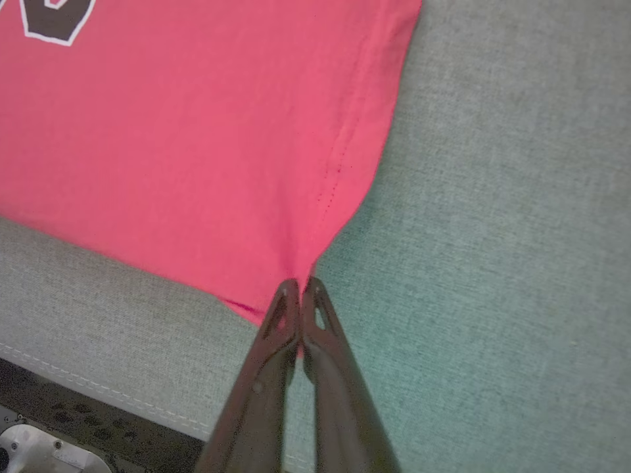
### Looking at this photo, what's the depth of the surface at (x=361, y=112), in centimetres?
14 centimetres

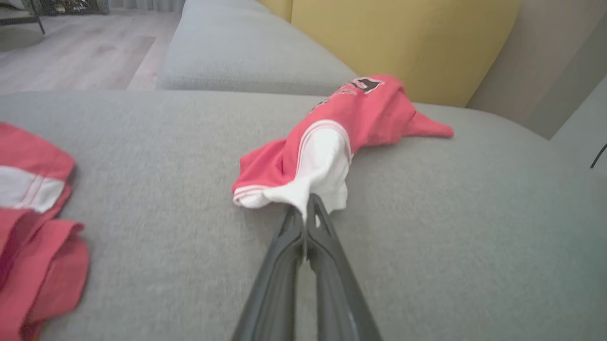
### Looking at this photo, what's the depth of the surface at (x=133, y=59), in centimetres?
139 centimetres

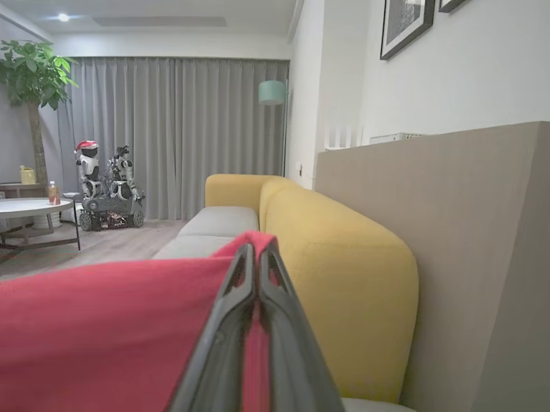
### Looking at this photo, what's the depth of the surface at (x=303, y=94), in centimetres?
243 centimetres

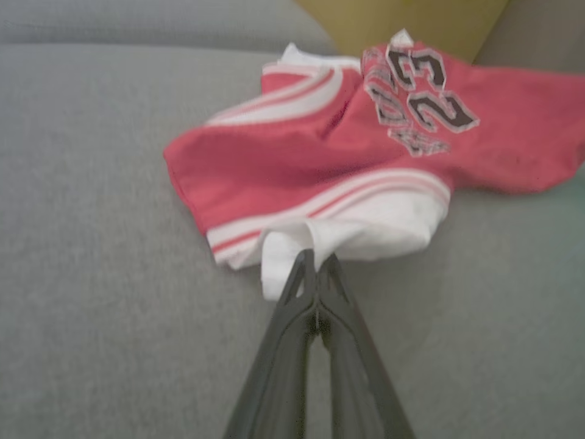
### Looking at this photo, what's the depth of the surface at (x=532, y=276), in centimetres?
18 centimetres

